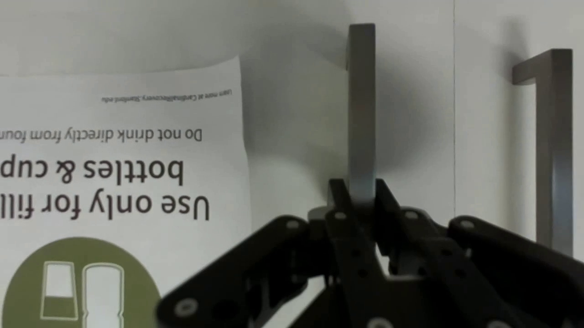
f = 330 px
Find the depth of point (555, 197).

0.185 m or so.

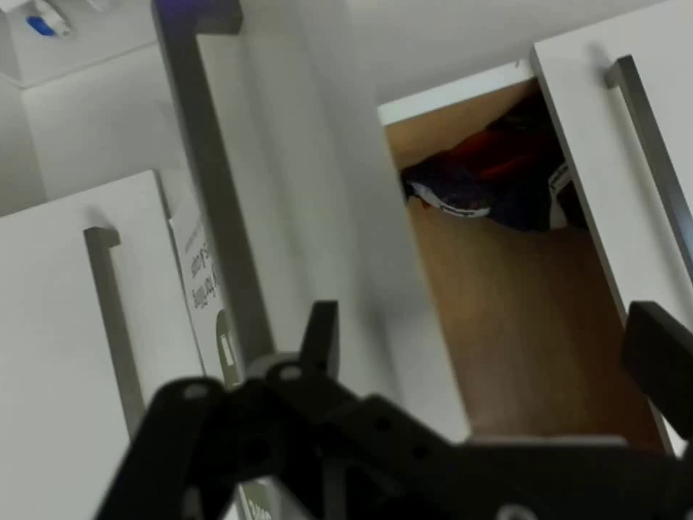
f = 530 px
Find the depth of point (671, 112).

0.408 m or so.

